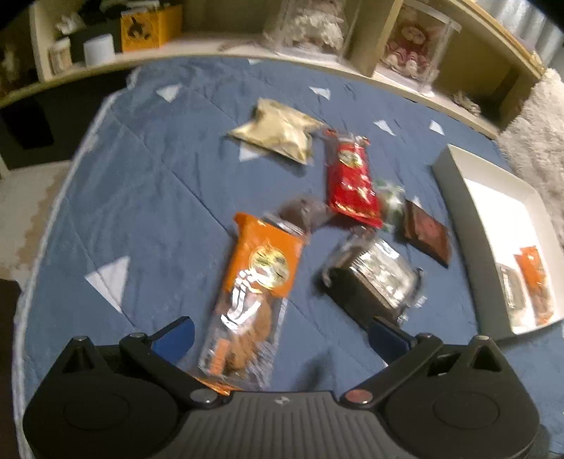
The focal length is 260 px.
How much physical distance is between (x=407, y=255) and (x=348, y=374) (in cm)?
13.9

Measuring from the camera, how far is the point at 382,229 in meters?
0.255

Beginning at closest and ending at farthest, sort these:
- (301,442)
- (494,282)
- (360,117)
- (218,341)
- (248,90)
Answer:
1. (301,442)
2. (218,341)
3. (494,282)
4. (248,90)
5. (360,117)

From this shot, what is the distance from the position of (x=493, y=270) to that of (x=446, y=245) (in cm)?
6.7

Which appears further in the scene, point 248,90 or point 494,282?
point 248,90

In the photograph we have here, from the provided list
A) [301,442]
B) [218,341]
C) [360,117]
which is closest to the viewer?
[301,442]

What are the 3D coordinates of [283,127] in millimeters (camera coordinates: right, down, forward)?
(2, -133, 250)

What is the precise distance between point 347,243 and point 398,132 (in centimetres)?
26.7

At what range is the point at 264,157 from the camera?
0.829 feet

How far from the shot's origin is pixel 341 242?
0.233 metres

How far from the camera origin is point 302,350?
7.11 inches

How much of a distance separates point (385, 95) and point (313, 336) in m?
0.455

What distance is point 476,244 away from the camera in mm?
253

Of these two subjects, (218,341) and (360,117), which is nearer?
(218,341)

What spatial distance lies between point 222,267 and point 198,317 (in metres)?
0.042

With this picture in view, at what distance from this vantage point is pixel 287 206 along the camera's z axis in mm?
224

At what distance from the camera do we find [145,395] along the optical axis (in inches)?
2.13

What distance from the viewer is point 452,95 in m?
0.552

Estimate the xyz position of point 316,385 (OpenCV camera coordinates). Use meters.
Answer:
(0.025, 0.091, 0.170)

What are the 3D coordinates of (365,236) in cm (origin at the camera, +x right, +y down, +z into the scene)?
(6.8, -1.6, 20.8)

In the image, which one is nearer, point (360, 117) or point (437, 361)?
point (437, 361)

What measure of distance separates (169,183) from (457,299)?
1.043 ft

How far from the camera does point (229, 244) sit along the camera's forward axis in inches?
7.93
